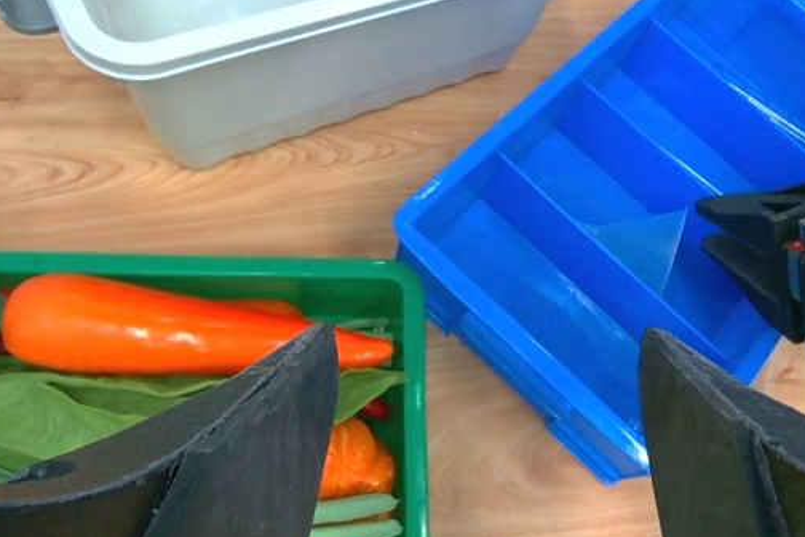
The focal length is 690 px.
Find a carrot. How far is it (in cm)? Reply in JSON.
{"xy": [88, 323], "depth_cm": 30.8}
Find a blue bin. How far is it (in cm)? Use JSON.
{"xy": [722, 98], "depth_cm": 48.1}
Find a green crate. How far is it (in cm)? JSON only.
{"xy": [342, 290], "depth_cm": 37.7}
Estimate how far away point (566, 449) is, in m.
0.418
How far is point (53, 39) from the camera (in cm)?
44.0
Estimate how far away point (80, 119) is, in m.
0.425
